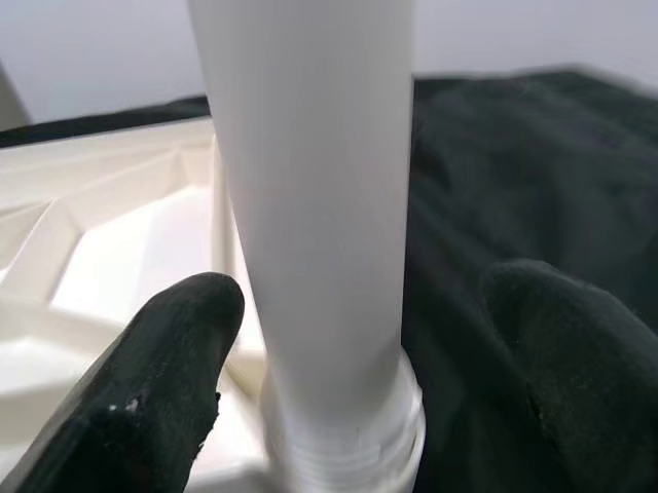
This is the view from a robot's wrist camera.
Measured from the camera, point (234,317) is 8.8 cm away.
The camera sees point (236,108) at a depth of 6.3 cm.
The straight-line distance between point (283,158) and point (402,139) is 1.9 cm.
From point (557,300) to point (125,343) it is 7.4 cm.
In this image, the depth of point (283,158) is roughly 6.4 cm.
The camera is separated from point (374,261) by 7.4 cm.
